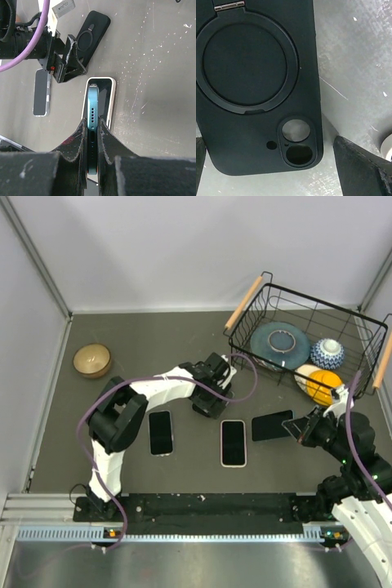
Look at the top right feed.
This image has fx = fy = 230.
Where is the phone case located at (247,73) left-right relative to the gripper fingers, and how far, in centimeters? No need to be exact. left 1 cm
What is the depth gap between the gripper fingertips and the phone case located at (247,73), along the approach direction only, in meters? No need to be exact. 0.01 m
